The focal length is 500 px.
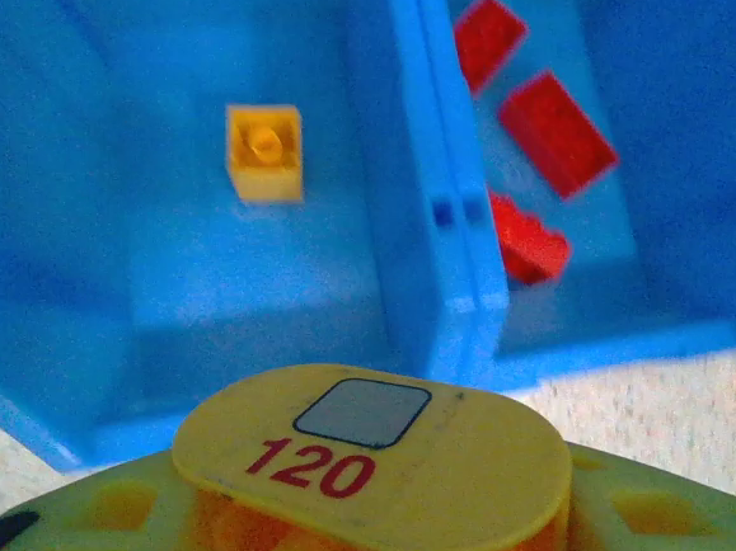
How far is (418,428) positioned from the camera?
0.076 metres

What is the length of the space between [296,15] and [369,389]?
0.258 meters

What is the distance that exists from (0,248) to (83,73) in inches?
4.53

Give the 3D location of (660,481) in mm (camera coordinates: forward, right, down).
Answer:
(69, 42, 30)

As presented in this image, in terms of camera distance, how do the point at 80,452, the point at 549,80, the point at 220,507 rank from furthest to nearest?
1. the point at 549,80
2. the point at 80,452
3. the point at 220,507

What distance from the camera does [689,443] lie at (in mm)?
268

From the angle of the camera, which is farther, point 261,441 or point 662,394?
point 662,394

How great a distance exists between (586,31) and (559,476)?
0.318 metres

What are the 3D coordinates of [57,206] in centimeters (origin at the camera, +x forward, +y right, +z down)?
(18.8, -11.7, -2.6)

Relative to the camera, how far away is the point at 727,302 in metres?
0.235

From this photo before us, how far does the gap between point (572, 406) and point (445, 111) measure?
0.183 metres

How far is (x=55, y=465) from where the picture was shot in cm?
17.5

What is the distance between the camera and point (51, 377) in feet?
0.547

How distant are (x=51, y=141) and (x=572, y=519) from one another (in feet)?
0.691

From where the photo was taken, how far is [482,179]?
16.3cm

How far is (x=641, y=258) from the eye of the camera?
0.281 m

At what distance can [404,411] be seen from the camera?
80 millimetres

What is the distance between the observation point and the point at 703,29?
0.749 feet

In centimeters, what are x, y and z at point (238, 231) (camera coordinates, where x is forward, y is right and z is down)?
(26.2, -6.8, -2.3)

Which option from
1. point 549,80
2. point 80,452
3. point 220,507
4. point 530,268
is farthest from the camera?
point 549,80

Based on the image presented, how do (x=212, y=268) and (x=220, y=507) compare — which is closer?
(x=220, y=507)

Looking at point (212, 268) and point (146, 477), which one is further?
point (212, 268)

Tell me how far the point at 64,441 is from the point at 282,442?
5.32 inches
